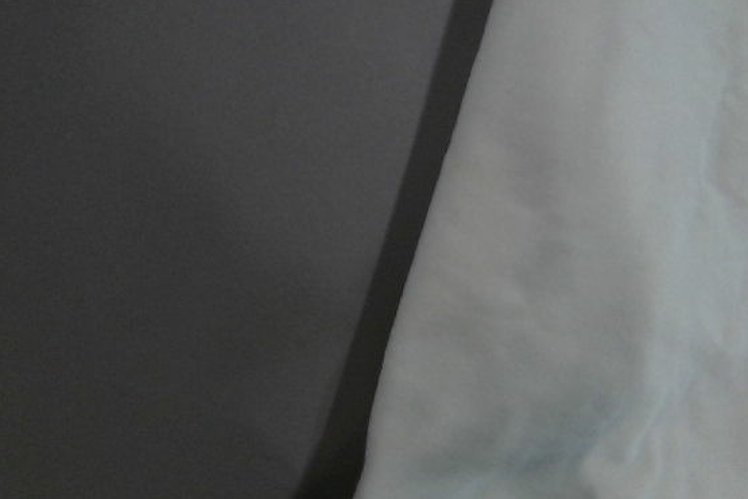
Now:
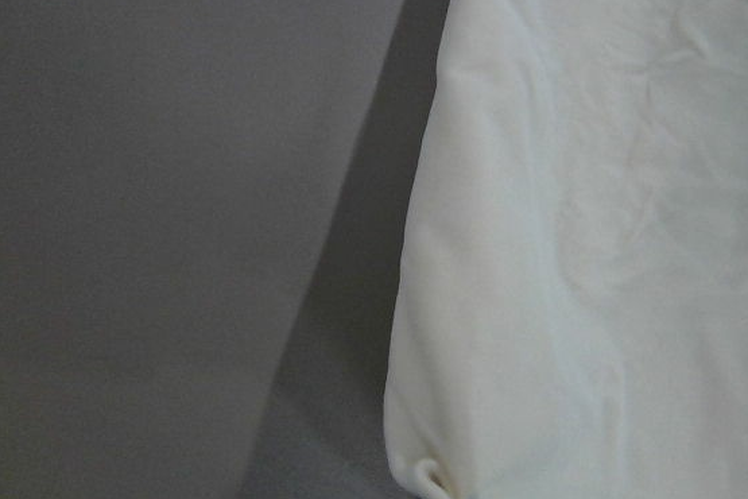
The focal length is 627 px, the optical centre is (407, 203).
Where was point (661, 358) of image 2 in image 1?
out of view
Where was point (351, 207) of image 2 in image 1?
[442, 88]
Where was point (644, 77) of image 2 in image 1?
out of view
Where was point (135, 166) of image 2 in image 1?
[143, 23]
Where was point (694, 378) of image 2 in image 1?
out of view
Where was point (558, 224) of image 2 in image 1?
[719, 116]
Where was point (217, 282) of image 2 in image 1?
[262, 190]
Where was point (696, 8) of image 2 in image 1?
out of view
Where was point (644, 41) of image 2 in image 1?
out of view
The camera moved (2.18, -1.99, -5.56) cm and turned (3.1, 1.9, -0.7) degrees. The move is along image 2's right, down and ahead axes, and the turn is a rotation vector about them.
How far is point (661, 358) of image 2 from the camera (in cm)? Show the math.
Match in image 1: out of view, so can't triangulate
Depth by eye ≈ 23.3 cm
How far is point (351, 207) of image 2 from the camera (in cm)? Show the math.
Match in image 1: (442, 88)
Lens distortion: small
With the camera's turn undone = (442, 88) rotated by (-3.1, -1.9, 0.7) degrees = (422, 123)
Disparity in y = 123 − 207 = -84 px
Pixels from centre = 123 − 203 = -80 px
Depth = (focal length × move down − pixels from centre × move ahead) / disparity = (627 × (-1.99) − (-80) × (-5.56)) / (-84) = (-1247.73 − 444.8) / (-84) = -1692.53 / (-84) = 20.1 cm
